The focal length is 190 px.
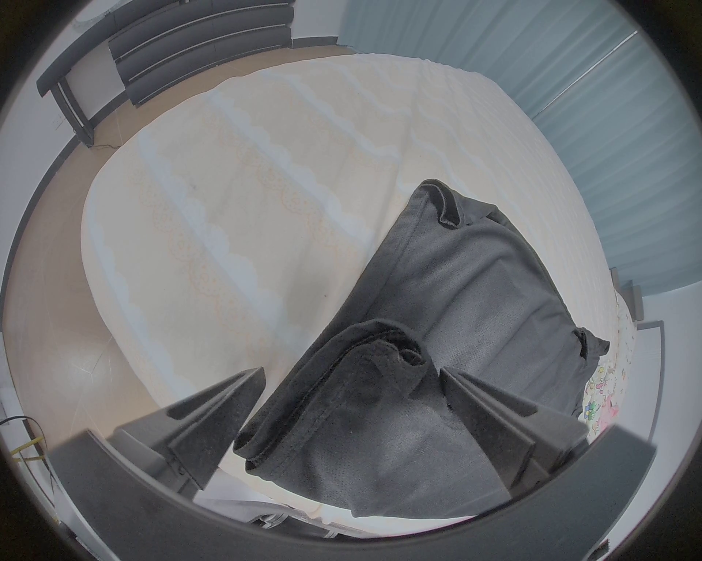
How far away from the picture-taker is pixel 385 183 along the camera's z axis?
0.485 feet

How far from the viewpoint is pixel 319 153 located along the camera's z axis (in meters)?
0.138

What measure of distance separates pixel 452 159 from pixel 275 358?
0.268m

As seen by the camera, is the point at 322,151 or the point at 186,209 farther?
the point at 322,151

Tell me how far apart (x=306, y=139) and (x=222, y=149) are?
0.229 feet

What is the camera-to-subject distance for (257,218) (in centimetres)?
11.4

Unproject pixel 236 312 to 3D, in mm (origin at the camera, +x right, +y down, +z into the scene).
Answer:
(-67, 19, 101)

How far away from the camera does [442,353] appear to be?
12.0 centimetres

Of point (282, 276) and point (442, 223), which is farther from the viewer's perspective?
point (442, 223)

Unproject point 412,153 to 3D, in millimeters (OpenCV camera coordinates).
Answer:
(64, -130, 168)

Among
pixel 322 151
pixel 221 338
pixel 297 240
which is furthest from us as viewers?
pixel 322 151

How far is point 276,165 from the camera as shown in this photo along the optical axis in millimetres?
125

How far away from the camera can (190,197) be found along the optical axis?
10.2 cm

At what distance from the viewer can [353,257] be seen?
12.7 centimetres

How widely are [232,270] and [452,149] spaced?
0.272m

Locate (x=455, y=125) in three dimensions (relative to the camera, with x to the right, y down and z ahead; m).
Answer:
(0.159, -0.235, 0.215)

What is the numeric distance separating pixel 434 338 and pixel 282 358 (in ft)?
0.326

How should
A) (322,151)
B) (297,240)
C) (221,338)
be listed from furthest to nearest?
1. (322,151)
2. (297,240)
3. (221,338)

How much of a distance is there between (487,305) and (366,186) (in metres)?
0.142

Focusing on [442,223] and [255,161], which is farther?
[442,223]

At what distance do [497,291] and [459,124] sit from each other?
27.0 cm

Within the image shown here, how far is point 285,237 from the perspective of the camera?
0.117 metres

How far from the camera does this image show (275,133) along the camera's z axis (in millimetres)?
130
